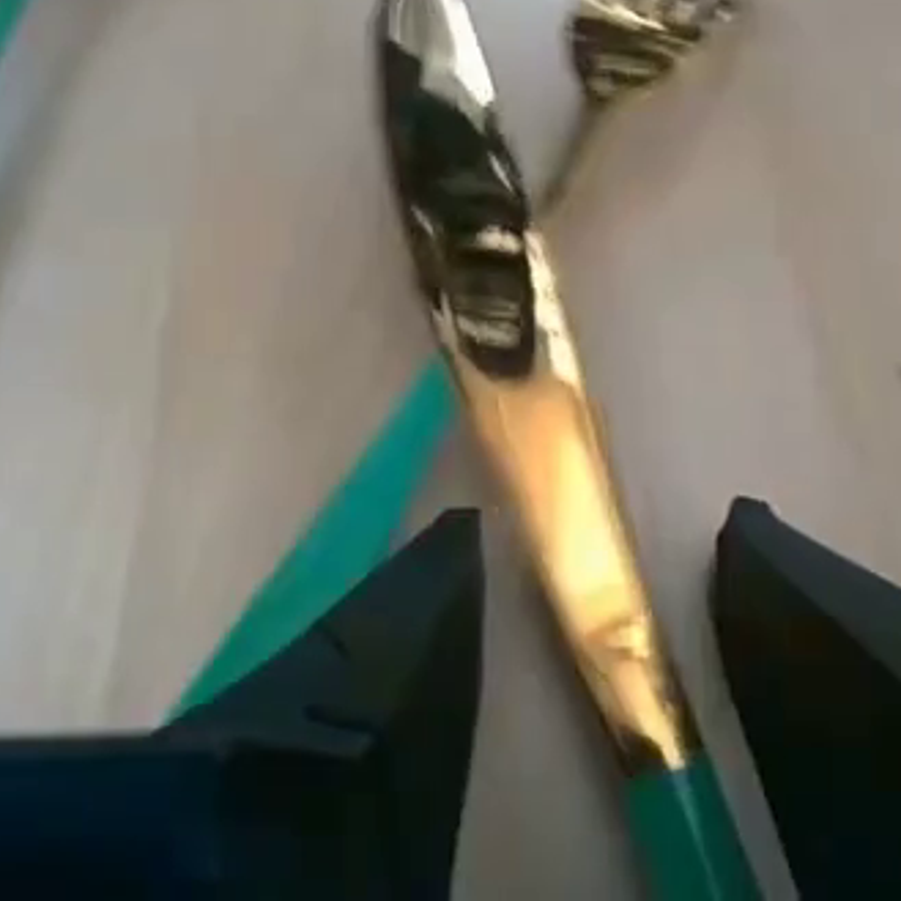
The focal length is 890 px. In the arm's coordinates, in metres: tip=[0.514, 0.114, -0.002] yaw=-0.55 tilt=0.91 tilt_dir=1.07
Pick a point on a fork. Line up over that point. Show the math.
Fork: pixel (617, 39)
Where the gripper would land: (605, 562)
Gap right in the image ≈ 0.004 m
Gap up in the image ≈ 0.073 m
Image right, in the arm's axes = (cos(yaw), sin(yaw)) = (cos(-0.55), sin(-0.55)) = (0.853, -0.523)
Image up, in the arm's axes = (-sin(yaw), cos(yaw)) = (0.523, 0.853)
Move = gap right * image right + gap up * image up = 0.004 * (0.853, -0.523) + 0.073 * (0.523, 0.853) = (0.042, 0.060) m
Goal = tip + move = (0.514, 0.114) + (0.042, 0.060) = (0.556, 0.174) m
Distance to move = sqrt(0.042^2 + 0.060^2) = 0.073 m
Lined up before moving (within 0.02 m)? 0.073 >= 0.02, so no
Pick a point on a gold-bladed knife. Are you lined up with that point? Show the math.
Gold-bladed knife: pixel (516, 423)
Where the gripper would land: (605, 562)
Gap right in the image ≈ -0.010 m
Gap up in the image ≈ 0.013 m
Image right, in the arm's axes = (cos(yaw), sin(yaw)) = (cos(-0.55), sin(-0.55)) = (0.853, -0.523)
Image up, in the arm's axes = (-sin(yaw), cos(yaw)) = (0.523, 0.853)
Move = gap right * image right + gap up * image up = -0.010 * (0.853, -0.523) + 0.013 * (0.523, 0.853) = (-0.002, 0.016) m
Goal = tip + move = (0.514, 0.114) + (-0.002, 0.016) = (0.512, 0.130) m
Distance to move = sqrt((-0.002)^2 + 0.016^2) = 0.016 m
Lined up (within 0.02 m)? 0.016 < 0.02, so yes
